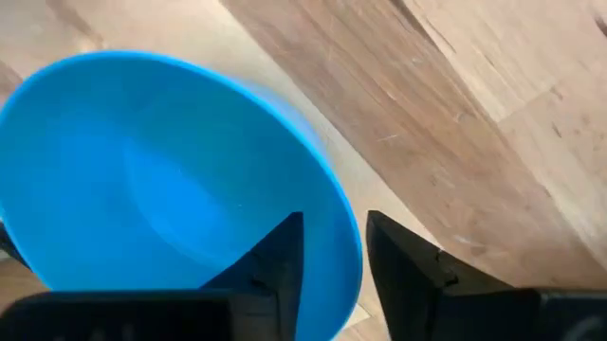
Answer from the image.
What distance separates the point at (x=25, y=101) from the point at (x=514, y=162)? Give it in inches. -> My estimate is 6.0 inches.
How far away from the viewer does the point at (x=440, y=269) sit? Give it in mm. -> Roughly 64 millimetres from the viewpoint.
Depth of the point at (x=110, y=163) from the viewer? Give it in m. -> 0.120 metres.
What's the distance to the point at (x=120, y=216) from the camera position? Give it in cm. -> The point at (x=120, y=216) sits about 12.8 centimetres away.
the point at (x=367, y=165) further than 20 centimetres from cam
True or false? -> false
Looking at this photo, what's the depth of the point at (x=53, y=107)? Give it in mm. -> Roughly 87 millimetres.
